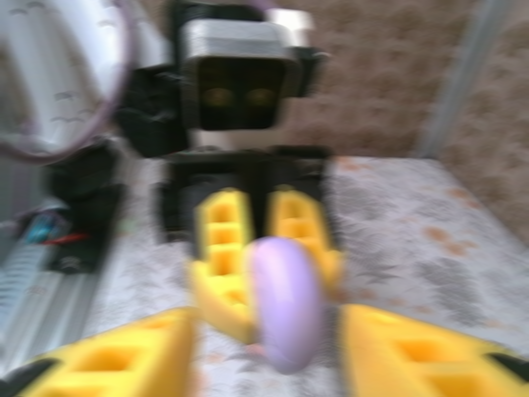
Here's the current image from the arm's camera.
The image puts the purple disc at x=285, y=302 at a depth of 10.5 centimeters.
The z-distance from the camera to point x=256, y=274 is 11.9 centimeters.
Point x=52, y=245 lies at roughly 46.6 centimeters from the camera.
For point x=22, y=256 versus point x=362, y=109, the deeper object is point x=362, y=109.
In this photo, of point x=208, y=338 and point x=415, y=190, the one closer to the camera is point x=208, y=338.
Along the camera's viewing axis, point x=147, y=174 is 63.8 centimeters out.
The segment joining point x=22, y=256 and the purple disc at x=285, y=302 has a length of 49.0 centimeters.
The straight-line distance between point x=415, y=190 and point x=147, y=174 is 56.6 centimeters.
